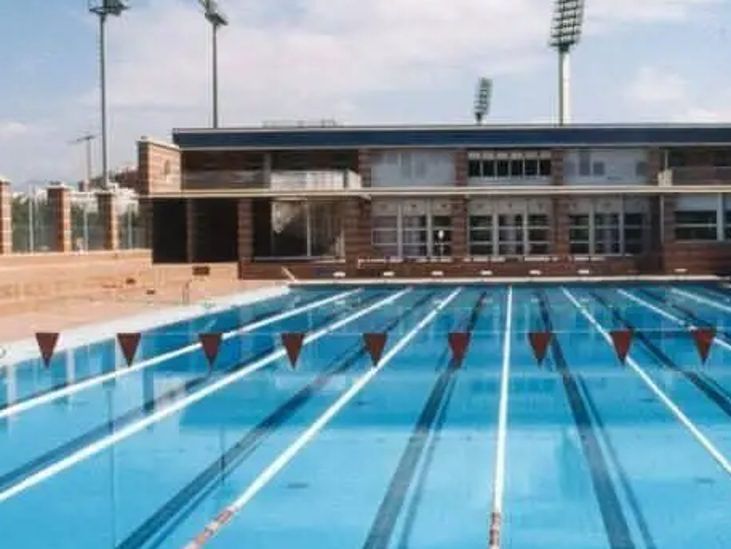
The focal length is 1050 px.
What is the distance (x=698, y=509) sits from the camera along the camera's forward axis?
30.4 feet

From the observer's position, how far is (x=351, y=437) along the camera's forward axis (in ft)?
42.7

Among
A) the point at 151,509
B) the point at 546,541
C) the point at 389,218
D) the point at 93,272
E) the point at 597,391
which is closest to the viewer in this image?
the point at 546,541

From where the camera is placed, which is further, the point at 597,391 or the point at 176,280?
the point at 176,280

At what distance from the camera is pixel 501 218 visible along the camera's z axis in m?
43.9

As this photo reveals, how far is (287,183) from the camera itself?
42.4m

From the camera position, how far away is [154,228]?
45552 millimetres

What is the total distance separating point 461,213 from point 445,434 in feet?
103

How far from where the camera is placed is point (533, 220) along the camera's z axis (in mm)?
43727

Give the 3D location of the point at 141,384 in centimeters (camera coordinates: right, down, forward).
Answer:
(-346, 173, 1731)

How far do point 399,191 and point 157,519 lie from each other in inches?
1344

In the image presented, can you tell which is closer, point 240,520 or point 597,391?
point 240,520

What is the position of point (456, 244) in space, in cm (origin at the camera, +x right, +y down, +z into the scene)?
(385, -128, 4394)

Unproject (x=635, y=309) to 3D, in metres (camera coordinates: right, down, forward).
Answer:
(7.25, 0.96, 27.52)

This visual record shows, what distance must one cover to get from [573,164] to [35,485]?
34.9 m

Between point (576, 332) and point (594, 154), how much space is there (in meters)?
22.1

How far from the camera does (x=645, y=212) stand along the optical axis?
1685 inches

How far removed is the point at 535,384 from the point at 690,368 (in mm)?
2995

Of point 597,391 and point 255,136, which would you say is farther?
point 255,136

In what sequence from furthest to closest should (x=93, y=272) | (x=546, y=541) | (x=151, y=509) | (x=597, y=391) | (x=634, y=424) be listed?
(x=93, y=272)
(x=597, y=391)
(x=634, y=424)
(x=151, y=509)
(x=546, y=541)

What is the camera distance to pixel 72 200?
40.7 m

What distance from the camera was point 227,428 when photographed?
13.9 metres

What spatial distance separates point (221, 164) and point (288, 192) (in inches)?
205
